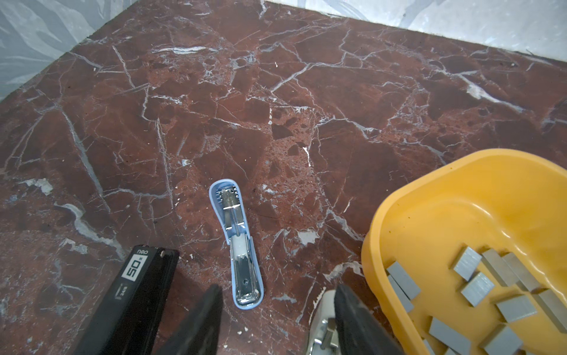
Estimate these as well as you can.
Question: Give the lateral move that would center the gripper on the tray at column 430, row 215. I need it in cm.
Answer: 15.8 cm to the right

Question: Would the hand remain short of the tray at column 430, row 215 following a 5 cm forward move along its axis?
Answer: yes

